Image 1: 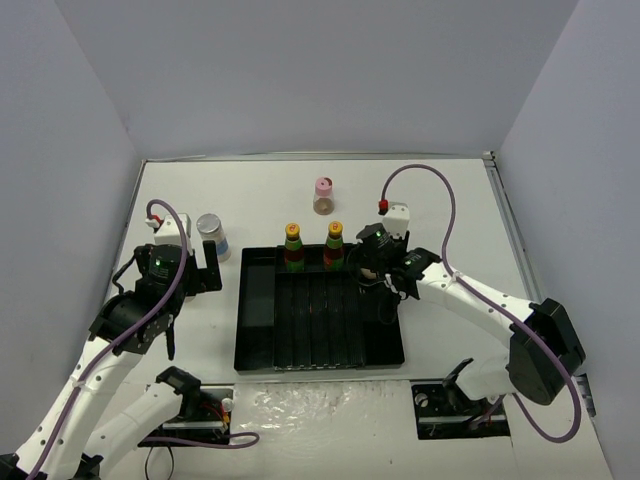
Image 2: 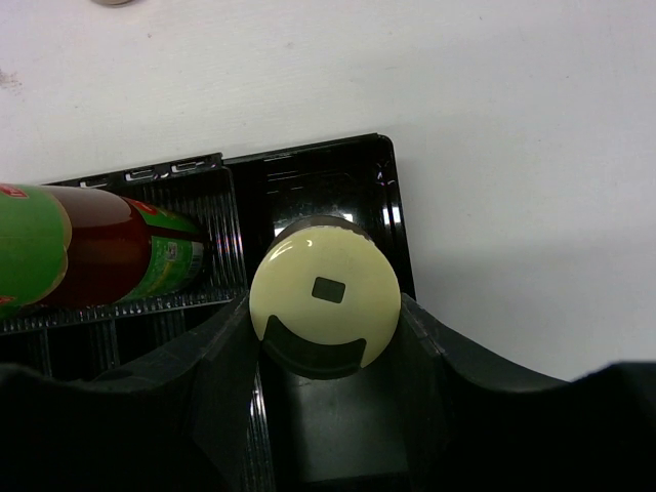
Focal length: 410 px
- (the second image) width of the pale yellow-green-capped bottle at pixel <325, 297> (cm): 4.7
